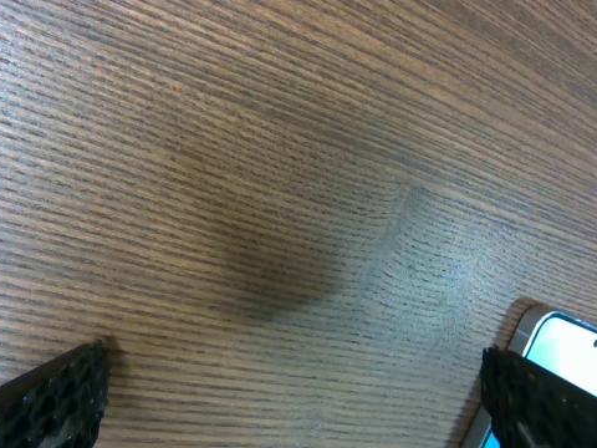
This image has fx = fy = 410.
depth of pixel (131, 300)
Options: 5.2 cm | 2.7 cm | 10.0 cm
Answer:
10.0 cm
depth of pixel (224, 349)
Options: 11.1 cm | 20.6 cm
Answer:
11.1 cm
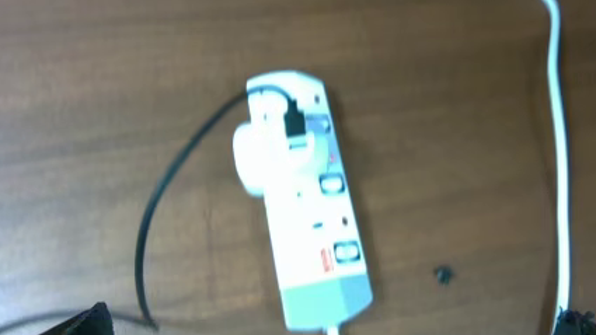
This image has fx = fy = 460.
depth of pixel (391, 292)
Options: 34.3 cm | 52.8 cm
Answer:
34.3 cm
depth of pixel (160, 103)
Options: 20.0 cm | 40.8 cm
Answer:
40.8 cm
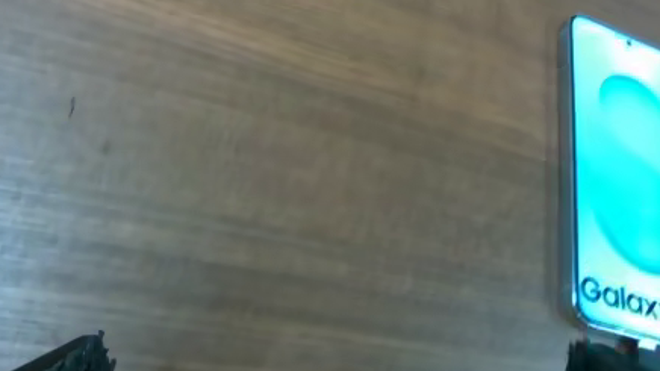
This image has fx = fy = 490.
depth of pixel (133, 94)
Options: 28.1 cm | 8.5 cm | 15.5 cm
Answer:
15.5 cm
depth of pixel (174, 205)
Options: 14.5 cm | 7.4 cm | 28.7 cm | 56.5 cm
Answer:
14.5 cm
